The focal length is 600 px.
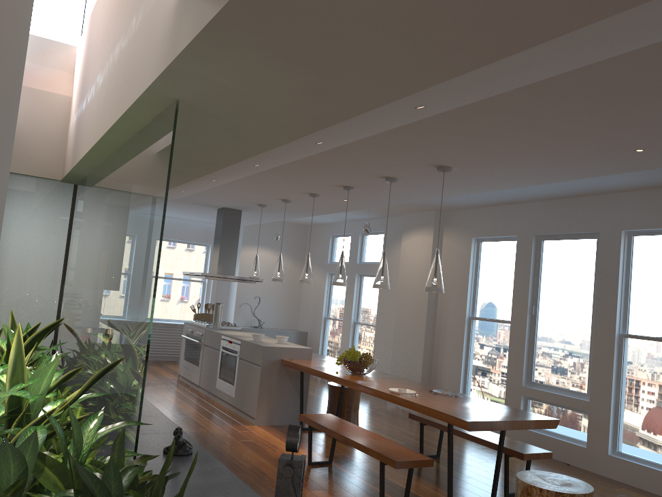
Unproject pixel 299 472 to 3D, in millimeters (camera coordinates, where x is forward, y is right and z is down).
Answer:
(2224, -115, 826)

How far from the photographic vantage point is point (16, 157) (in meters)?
5.58

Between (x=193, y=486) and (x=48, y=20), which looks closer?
(x=193, y=486)

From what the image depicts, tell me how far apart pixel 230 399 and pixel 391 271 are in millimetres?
3226

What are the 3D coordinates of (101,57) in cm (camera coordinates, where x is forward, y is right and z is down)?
(422, -161, -134)

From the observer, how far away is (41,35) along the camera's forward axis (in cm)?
697

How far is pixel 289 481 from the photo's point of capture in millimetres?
2215

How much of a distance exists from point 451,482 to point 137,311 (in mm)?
2619

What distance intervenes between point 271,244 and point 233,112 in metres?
8.30

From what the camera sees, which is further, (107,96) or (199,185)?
(199,185)

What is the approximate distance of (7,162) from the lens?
73.0 inches

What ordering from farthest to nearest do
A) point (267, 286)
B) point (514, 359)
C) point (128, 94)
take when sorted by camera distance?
point (267, 286) → point (514, 359) → point (128, 94)

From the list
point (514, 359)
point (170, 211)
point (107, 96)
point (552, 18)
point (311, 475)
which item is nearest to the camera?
point (552, 18)

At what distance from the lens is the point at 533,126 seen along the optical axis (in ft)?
11.6

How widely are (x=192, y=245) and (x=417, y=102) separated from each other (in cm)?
893

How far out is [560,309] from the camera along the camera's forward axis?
643 centimetres

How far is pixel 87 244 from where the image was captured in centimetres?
472

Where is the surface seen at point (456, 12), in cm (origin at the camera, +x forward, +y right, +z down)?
(173, 36, -67)

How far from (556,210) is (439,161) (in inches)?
100

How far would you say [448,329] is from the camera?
25.6 feet

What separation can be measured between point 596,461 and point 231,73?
523 cm

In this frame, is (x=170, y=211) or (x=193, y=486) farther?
(x=170, y=211)

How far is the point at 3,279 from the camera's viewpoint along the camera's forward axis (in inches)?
220
